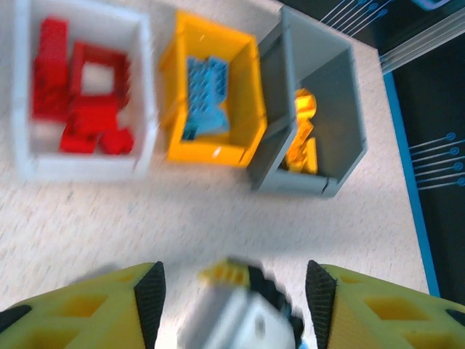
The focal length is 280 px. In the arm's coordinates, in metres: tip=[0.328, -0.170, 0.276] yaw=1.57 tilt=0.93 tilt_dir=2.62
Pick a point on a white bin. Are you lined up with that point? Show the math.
White bin: pixel (109, 25)
Where the gripper would land if it went straight down: (104, 264)
Error right in the image ≈ -0.038 m
Error up in the image ≈ 0.253 m
Image right, in the arm's axes = (cos(yaw), sin(yaw)) = (cos(1.57), sin(1.57)) = (0.001, 1.000)
Image up, in the arm's axes = (-sin(yaw), cos(yaw)) = (-1.000, 0.001)
Move = error right * image right + error up * image up = -0.038 * (0.001, 1.000) + 0.253 * (-1.000, 0.001) = (-0.253, -0.038) m
Target = tip + move = (0.328, -0.170) + (-0.253, -0.038) = (0.075, -0.208) m
Distance to move = sqrt((-0.253)^2 + (-0.038)^2) = 0.256 m
Lined up (within 0.02 m)? 0.256 >= 0.02, so no
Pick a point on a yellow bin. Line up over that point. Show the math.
Yellow bin: pixel (199, 38)
Where the gripper would land if it went straight down: (104, 264)
Error right in the image ≈ 0.072 m
Error up in the image ≈ 0.291 m
Image right, in the arm's axes = (cos(yaw), sin(yaw)) = (cos(1.57), sin(1.57)) = (0.001, 1.000)
Image up, in the arm's axes = (-sin(yaw), cos(yaw)) = (-1.000, 0.001)
Move = error right * image right + error up * image up = 0.072 * (0.001, 1.000) + 0.291 * (-1.000, 0.001) = (-0.291, 0.072) m
Target = tip + move = (0.328, -0.170) + (-0.291, 0.072) = (0.037, -0.098) m
Distance to move = sqrt((-0.291)^2 + 0.072^2) = 0.300 m
Lined up before moving (within 0.02 m)? 0.300 >= 0.02, so no
